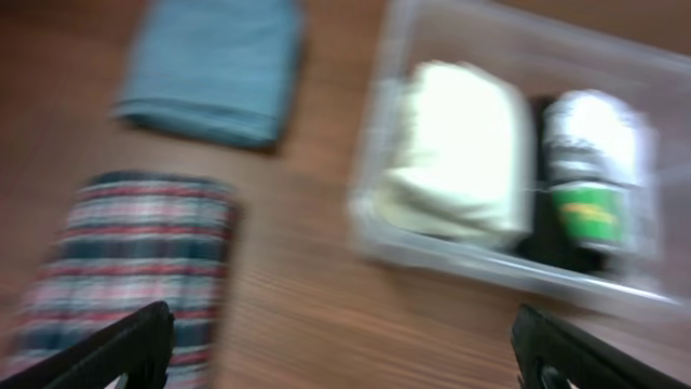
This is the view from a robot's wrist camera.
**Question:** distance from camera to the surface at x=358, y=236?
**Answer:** ~0.390 metres

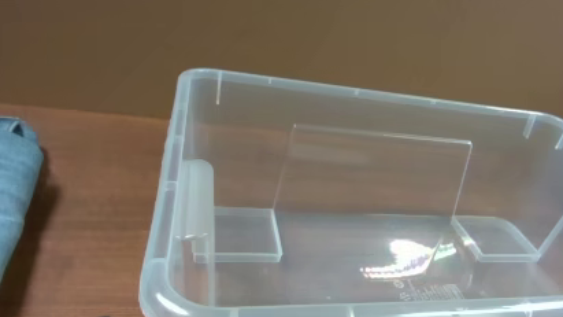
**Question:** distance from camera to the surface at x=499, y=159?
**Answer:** ~0.449 metres

